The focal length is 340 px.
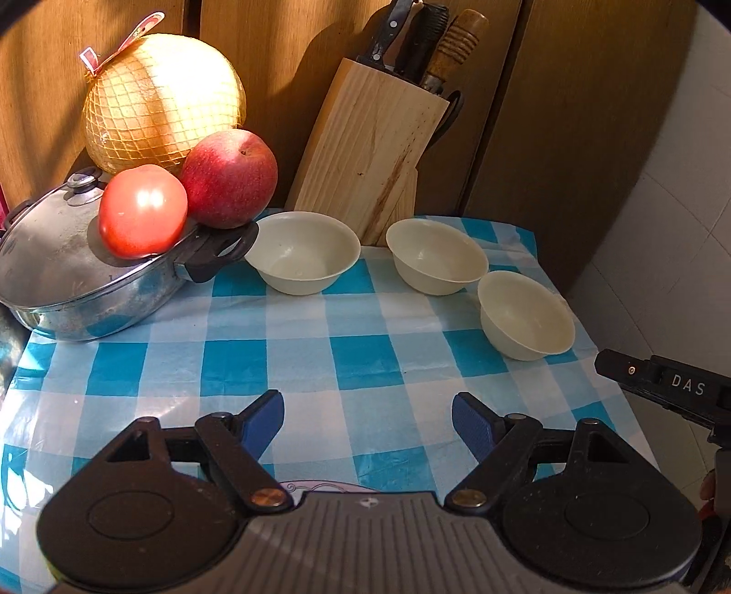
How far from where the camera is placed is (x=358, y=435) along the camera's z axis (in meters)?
0.24

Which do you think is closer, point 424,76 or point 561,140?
point 424,76

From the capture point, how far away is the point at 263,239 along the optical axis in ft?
1.07

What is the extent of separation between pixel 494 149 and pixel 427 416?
1.212ft

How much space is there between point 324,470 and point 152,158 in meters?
0.28

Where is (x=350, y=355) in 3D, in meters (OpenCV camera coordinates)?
(-0.015, 0.033, 0.291)

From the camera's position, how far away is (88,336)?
226 millimetres

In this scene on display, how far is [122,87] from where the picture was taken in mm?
158

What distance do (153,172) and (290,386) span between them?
7.48 inches

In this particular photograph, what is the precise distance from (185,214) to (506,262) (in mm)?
405

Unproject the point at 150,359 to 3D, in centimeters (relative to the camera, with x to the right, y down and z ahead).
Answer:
(-18.5, 3.7, 24.5)

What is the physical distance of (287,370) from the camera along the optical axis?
0.27 meters

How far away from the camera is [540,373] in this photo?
0.32 metres

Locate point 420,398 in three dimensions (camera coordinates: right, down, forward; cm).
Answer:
(4.3, 6.7, 27.4)

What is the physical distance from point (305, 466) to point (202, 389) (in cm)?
10.0

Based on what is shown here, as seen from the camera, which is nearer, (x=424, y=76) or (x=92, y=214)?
(x=92, y=214)

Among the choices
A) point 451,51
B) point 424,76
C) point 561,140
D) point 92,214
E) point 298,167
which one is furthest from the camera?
point 561,140

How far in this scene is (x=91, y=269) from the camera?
0.19m

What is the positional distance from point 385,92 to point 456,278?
0.22m

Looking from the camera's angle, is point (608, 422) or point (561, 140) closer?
point (608, 422)

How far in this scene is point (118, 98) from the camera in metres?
0.16

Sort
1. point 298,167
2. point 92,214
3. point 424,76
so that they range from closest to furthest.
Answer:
point 92,214 → point 424,76 → point 298,167

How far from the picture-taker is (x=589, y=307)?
2.105 ft
